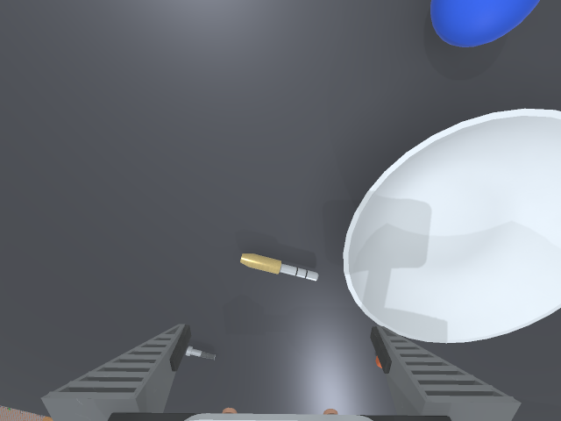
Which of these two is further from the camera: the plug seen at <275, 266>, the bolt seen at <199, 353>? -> The bolt
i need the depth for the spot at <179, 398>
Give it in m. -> 0.27 m
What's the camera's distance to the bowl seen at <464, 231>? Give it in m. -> 0.17 m
